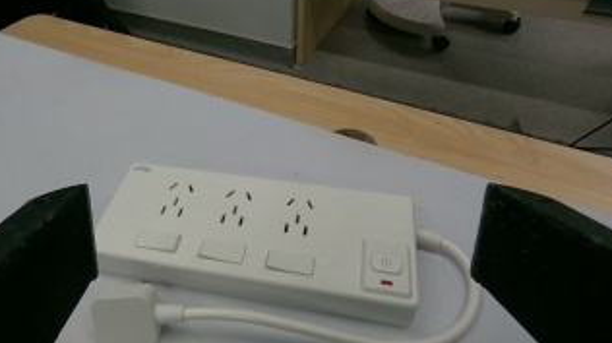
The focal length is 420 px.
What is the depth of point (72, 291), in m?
0.082
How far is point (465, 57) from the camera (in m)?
1.623
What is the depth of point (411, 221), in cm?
28.0
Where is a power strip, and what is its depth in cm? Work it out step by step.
Pixel: (293, 245)
Endpoints: (105, 211), (414, 263)
Span in pixels = √((414 - 105)² + (263 - 211)²) = 313 px
Real span ≈ 21.1 cm
Distance from the camera = focal length × real span / span in pixels = 420 × 21.1 / 313 = 28.3 cm
